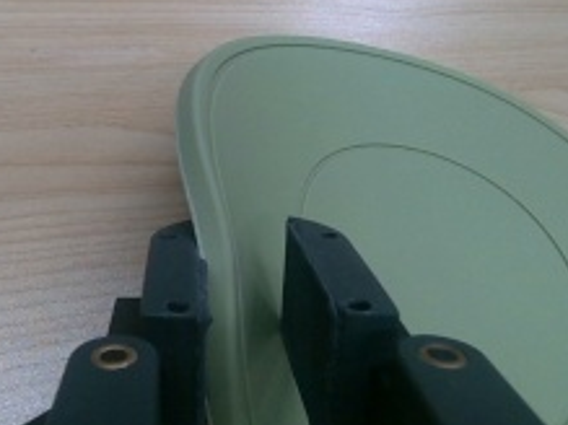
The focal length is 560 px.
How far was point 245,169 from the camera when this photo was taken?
5.57 inches

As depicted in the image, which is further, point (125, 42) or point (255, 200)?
point (125, 42)

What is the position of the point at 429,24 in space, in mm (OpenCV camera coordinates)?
(50, -66, 213)

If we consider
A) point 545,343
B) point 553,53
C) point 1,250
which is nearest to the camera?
point 1,250

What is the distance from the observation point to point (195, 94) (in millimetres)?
131

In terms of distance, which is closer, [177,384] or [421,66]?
[177,384]

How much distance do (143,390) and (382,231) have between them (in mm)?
103

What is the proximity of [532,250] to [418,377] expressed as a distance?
4.37 inches

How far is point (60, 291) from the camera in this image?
0.413 ft

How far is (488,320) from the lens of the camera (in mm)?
147

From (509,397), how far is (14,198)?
0.117 m

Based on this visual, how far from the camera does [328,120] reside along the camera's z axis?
0.555 ft

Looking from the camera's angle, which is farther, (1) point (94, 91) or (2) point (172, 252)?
(1) point (94, 91)

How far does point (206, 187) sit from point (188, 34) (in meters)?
0.090

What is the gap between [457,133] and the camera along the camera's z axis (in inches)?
7.18

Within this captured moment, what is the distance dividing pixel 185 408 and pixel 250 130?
0.290ft

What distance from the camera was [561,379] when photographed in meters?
0.140

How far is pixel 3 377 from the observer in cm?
11.3

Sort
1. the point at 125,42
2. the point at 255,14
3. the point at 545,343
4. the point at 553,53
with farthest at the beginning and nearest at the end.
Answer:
the point at 553,53
the point at 255,14
the point at 125,42
the point at 545,343

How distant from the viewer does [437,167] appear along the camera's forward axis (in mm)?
176

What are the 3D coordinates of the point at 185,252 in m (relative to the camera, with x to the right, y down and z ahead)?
(-0.017, 0.007, 0.093)

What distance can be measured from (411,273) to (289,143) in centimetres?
4.7

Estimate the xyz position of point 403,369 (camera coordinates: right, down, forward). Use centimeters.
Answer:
(1.5, 2.0, 7.3)
